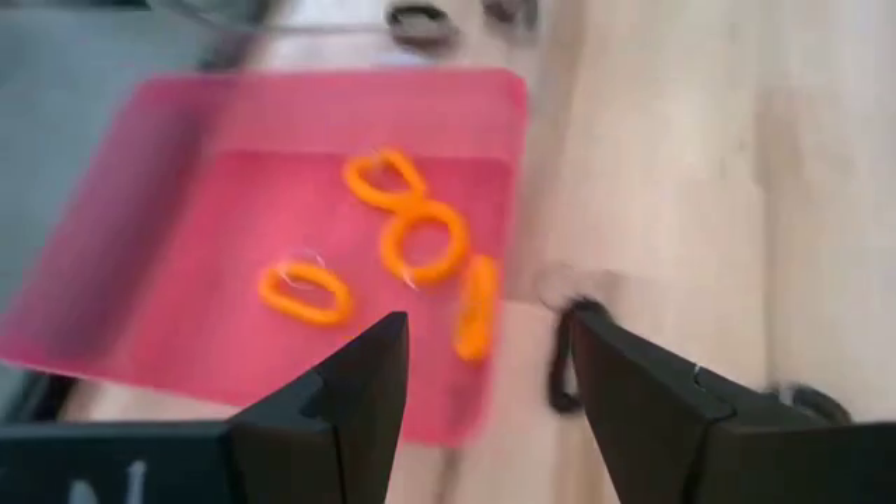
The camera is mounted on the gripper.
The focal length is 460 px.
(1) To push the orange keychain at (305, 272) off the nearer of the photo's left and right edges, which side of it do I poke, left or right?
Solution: Right.
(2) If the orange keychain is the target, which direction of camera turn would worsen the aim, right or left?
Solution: Right.
